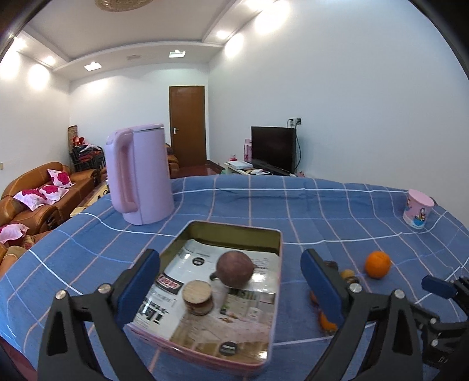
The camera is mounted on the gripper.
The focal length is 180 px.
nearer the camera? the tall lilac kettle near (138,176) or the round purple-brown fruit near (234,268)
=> the round purple-brown fruit
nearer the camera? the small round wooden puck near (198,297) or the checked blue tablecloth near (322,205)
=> the small round wooden puck
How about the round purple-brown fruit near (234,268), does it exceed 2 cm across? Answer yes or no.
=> yes
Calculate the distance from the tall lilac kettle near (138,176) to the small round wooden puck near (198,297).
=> approx. 27.0 cm
